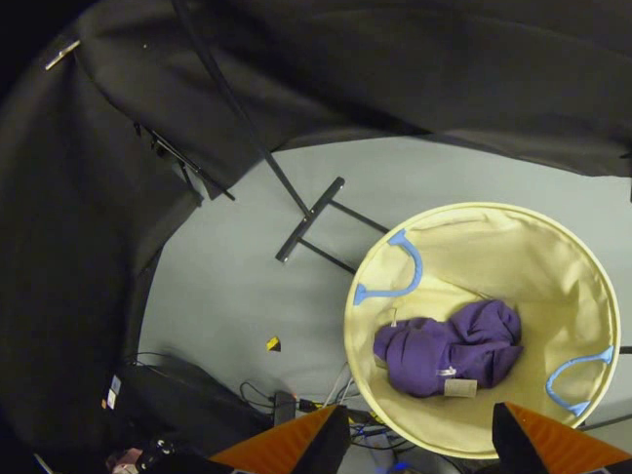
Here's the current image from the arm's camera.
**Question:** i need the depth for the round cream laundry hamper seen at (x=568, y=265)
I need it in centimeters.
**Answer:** about 15.9 cm

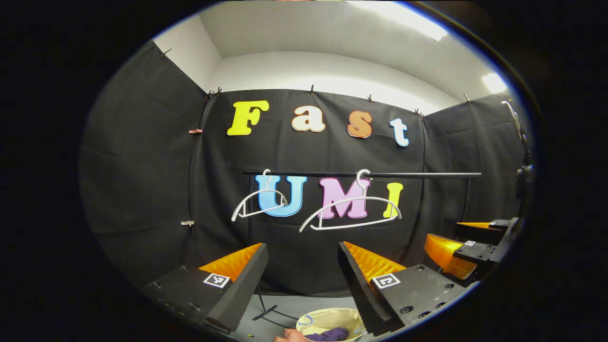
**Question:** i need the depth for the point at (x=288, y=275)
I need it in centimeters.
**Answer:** about 70.8 cm

